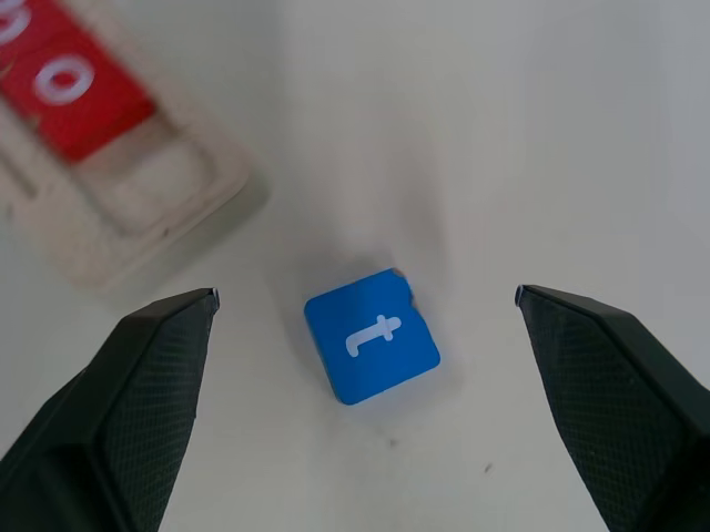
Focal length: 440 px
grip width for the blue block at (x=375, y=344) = 0.032 meters
